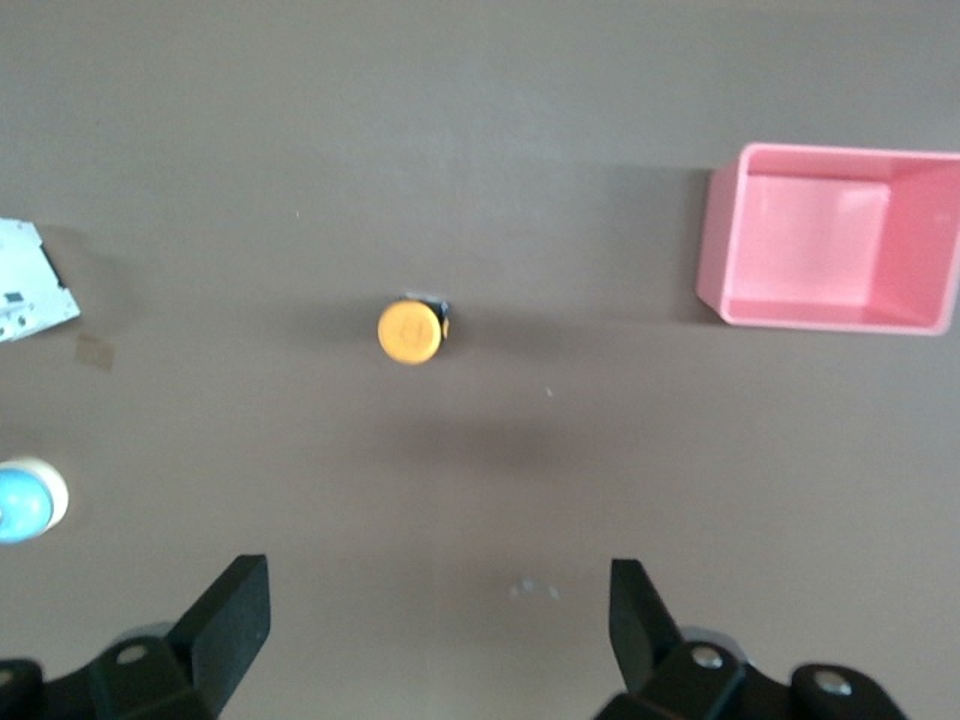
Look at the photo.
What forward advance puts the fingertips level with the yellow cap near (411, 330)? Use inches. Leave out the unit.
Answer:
8.1
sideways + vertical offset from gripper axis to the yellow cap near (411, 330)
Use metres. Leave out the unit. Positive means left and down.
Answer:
(+0.032, -0.056)
